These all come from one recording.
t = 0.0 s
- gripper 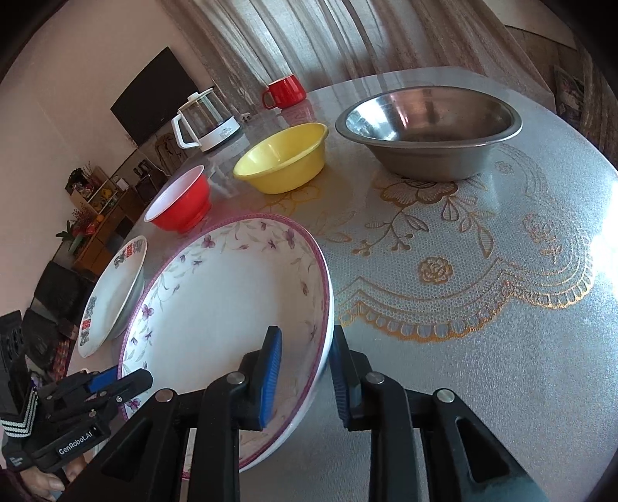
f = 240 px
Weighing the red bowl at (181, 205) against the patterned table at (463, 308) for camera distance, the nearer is the patterned table.
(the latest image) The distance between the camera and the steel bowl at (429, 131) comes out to 193 millimeters.
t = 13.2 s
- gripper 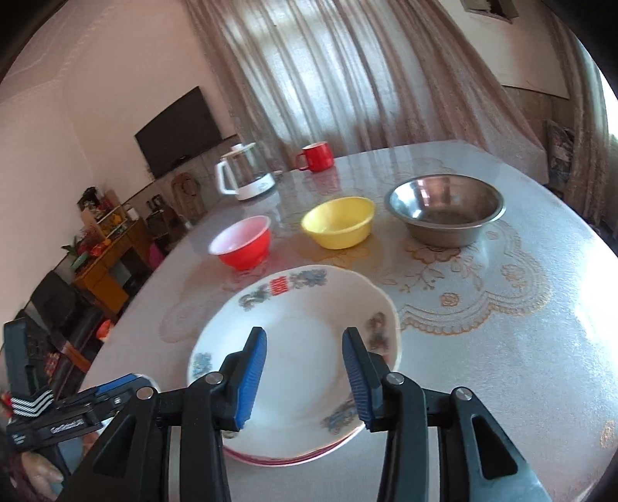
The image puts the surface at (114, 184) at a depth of 2227 millimeters.
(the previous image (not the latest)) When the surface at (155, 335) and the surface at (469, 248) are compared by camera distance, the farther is the surface at (155, 335).
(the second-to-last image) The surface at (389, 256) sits 149 millimeters from the camera.
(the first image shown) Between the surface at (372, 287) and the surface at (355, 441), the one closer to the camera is the surface at (355, 441).
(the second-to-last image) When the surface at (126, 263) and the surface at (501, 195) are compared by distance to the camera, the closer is the surface at (501, 195).
